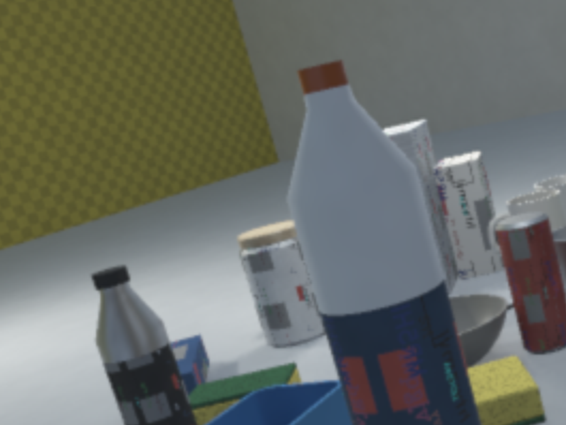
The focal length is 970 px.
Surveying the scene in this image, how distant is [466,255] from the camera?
1319 millimetres

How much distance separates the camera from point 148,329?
0.89 meters

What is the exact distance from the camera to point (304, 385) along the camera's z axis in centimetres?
89.8

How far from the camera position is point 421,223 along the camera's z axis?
63.4 centimetres

